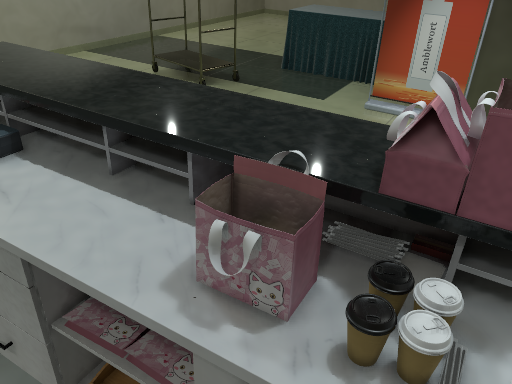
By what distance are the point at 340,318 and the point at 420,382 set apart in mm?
203

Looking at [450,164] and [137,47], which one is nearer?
[450,164]

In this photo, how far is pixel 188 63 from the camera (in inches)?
204.33

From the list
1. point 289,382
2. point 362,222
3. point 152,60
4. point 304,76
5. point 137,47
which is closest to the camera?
point 289,382

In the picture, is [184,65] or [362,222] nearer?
[362,222]

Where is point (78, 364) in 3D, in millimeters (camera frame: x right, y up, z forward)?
(-625, -608, 1543)

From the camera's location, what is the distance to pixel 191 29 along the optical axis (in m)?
8.312

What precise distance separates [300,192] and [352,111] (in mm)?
3778

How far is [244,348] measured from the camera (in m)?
0.873

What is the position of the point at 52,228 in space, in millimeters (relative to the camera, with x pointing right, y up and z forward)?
(-560, -100, 1205)

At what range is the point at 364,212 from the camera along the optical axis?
1.285 meters

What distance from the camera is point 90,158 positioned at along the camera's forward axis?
1.588 metres

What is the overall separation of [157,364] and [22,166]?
0.835 meters

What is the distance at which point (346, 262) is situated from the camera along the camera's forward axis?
1119 mm

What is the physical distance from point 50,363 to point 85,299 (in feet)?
0.759

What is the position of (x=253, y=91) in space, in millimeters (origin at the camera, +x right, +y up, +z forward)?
(-29, 1155, 5034)

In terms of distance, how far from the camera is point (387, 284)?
871mm

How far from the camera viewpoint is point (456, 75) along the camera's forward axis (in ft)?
13.464

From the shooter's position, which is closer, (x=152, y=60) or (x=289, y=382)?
(x=289, y=382)

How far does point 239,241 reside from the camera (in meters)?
0.900

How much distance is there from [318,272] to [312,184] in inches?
10.05

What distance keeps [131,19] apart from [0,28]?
220.2 cm

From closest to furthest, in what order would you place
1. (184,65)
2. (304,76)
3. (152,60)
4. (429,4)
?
1. (429,4)
2. (184,65)
3. (304,76)
4. (152,60)
